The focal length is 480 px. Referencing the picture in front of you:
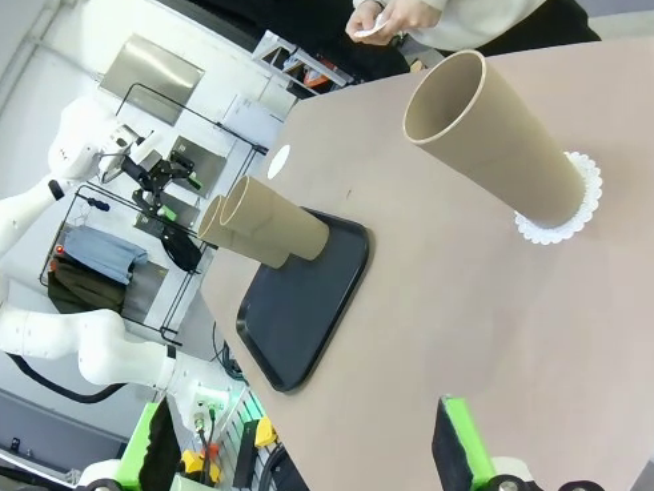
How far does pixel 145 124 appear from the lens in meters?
4.19

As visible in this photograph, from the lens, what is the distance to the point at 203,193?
4.48m

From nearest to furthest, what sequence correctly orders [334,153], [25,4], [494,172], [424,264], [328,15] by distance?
1. [494,172]
2. [424,264]
3. [334,153]
4. [328,15]
5. [25,4]

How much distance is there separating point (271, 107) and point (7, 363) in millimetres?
3619

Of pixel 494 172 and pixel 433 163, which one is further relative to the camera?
pixel 433 163

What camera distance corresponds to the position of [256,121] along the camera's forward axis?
4.32m

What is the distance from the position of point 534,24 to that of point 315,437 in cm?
76.8

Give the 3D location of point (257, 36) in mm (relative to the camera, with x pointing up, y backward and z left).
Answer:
(2040, -4365, 644)

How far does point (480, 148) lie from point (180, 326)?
15.244 ft

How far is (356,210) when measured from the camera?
0.73m

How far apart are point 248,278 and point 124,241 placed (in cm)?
367.9

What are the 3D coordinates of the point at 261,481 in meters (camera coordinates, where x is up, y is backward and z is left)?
(-0.457, -0.855, 0.123)

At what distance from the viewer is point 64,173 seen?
0.88 metres

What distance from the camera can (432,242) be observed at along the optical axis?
0.55 m

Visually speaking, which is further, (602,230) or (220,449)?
(220,449)

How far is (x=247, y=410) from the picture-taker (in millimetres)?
1046

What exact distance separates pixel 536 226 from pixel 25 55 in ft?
14.74

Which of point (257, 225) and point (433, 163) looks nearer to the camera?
point (433, 163)

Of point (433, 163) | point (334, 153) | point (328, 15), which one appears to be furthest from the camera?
point (328, 15)

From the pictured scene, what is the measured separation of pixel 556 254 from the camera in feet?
1.28

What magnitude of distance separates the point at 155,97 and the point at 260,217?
13.208 feet

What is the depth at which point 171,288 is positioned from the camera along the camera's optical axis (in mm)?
4519

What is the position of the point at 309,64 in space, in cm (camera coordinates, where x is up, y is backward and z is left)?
(129.9, -329.8, 11.1)
